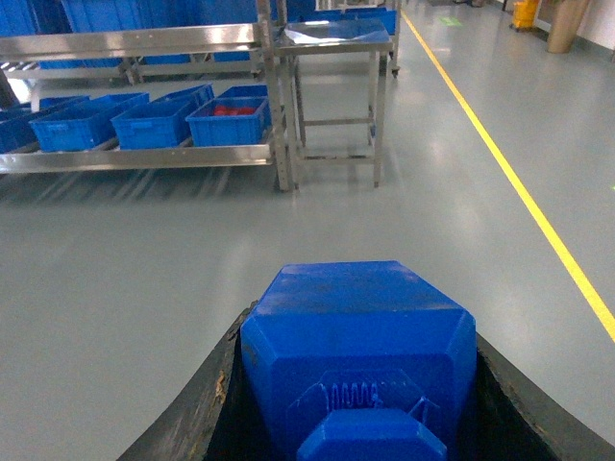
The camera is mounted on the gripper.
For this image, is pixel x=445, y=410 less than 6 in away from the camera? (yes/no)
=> Yes.
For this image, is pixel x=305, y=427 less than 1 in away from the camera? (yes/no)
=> No.
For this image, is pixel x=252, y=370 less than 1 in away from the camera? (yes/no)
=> No.
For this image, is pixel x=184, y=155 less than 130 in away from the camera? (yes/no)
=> Yes.
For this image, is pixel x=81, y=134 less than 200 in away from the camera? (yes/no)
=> Yes.
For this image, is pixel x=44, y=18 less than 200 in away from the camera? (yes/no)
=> Yes.
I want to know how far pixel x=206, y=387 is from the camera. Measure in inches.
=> 2.6 in.
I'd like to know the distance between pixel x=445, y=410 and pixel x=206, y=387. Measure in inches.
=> 1.6 in.
